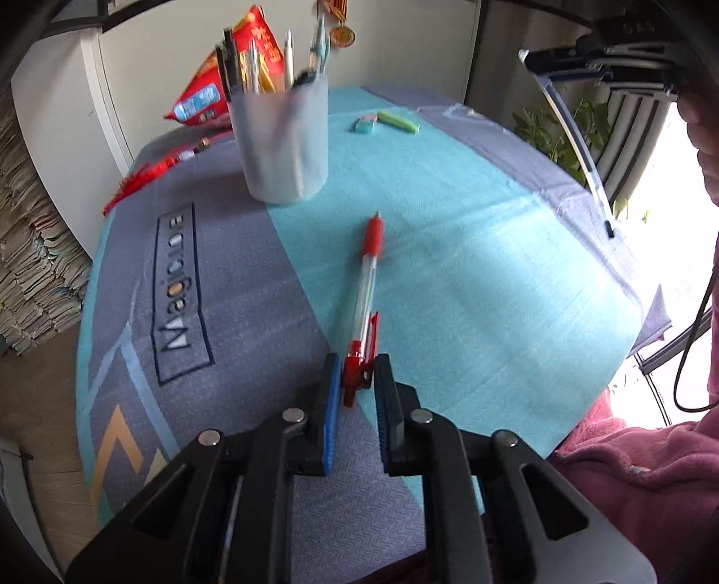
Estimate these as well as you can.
### Quick one: depth of pixel <127, 340>?
Around 12.7 cm.

### Can you measure pixel <247, 206> to pixel <145, 189>?
Around 16.0 cm.

### Give me the depth of pixel <525, 209>.
Around 22.0 cm.

